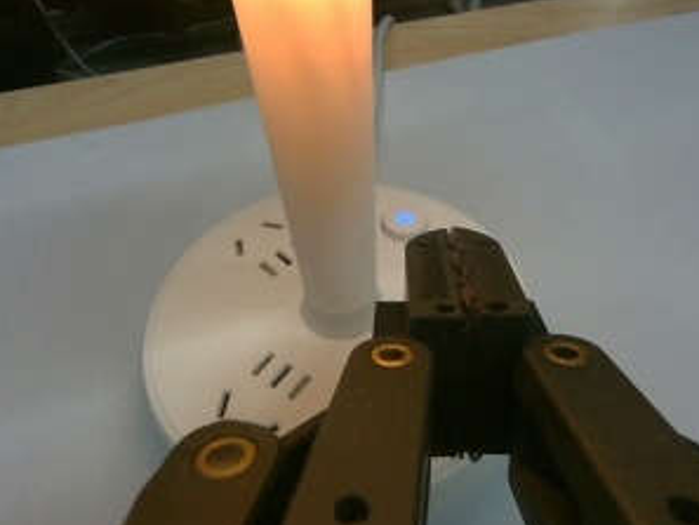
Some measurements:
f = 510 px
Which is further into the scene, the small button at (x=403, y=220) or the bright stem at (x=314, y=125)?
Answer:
The small button is the farther one.
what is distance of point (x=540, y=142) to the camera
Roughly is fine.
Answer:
Looks like 25 cm.
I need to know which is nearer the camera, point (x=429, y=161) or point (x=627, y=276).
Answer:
point (x=627, y=276)
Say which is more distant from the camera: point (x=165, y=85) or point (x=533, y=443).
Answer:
Probably point (x=165, y=85).
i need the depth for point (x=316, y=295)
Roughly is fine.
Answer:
Maybe 14 cm.
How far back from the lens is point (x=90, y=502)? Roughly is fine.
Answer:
The camera is 15 cm from point (x=90, y=502).
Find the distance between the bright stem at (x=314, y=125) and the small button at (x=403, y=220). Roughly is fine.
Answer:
Around 8 cm.
